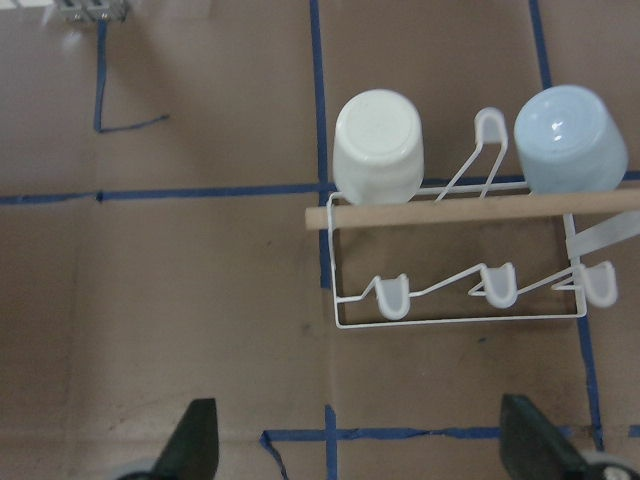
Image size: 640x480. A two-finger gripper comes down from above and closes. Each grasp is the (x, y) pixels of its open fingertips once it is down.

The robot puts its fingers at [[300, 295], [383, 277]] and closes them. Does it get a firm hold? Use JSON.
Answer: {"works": false, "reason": "finger_hits_object"}

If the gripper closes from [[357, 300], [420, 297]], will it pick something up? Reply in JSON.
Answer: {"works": true}

